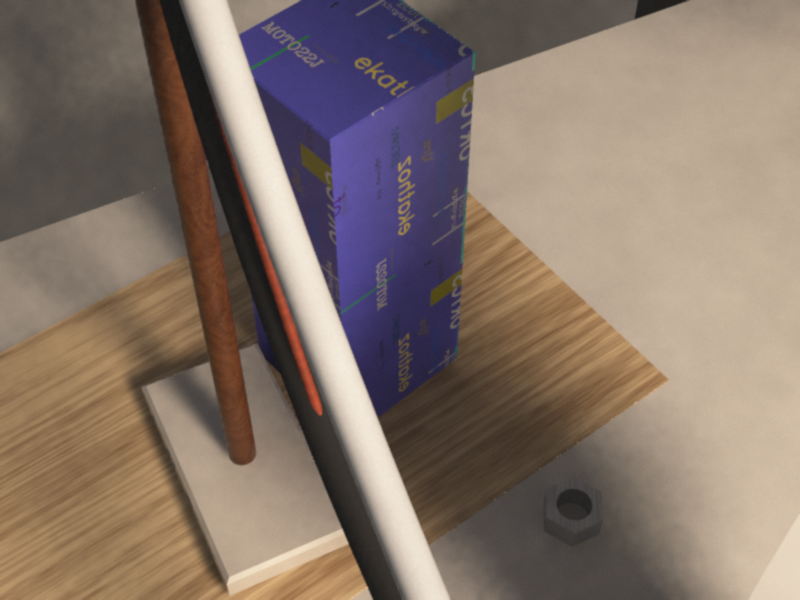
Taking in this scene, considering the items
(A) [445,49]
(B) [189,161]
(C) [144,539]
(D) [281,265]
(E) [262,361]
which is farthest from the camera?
(E) [262,361]

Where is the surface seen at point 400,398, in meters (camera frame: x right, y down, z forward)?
(0.000, 0.049, 0.626)

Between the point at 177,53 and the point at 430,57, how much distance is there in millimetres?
150

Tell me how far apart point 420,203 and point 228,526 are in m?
0.17

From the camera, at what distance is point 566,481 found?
0.58 meters

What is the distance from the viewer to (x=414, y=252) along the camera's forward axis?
546 mm

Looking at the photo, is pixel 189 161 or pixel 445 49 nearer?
pixel 189 161

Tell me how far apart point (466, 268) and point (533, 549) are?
6.66 inches

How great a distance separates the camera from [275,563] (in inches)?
22.01

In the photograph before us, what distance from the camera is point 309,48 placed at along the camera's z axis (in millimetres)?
485

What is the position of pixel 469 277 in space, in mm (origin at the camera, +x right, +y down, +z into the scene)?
(37, -12, 677)

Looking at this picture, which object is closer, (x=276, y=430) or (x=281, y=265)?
(x=281, y=265)

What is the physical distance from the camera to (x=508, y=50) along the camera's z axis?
1225 millimetres

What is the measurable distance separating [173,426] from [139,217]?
6.06 inches

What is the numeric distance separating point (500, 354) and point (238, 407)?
0.512 ft

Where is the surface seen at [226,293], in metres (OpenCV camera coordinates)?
(-0.068, -0.003, 0.493)

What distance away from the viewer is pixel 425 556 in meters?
0.33

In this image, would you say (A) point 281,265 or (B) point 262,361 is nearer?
(A) point 281,265

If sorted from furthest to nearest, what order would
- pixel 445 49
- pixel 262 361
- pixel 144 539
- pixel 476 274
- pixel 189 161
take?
1. pixel 476 274
2. pixel 262 361
3. pixel 144 539
4. pixel 445 49
5. pixel 189 161

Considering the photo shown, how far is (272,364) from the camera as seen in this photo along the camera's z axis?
0.64 meters

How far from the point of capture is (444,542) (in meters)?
0.58

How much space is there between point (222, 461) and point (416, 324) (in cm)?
11.1

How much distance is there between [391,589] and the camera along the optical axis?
366mm
